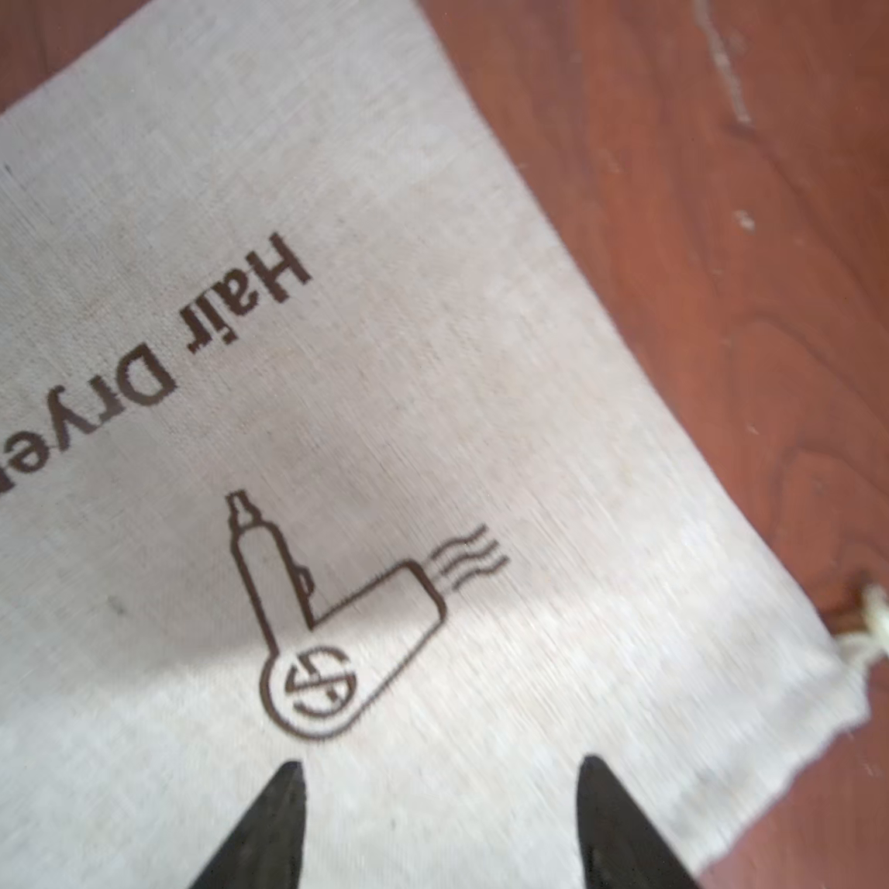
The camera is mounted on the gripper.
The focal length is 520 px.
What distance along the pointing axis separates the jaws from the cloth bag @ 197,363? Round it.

Roughly 3 in ahead of the tips.

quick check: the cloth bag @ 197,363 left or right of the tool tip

For the cloth bag @ 197,363, it's left.

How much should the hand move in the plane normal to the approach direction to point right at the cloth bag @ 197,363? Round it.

Shift 2 in to the left and 2 in up.

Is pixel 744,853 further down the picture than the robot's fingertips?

Yes.

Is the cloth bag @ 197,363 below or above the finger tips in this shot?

The cloth bag @ 197,363 appears above the finger tips in the shot.

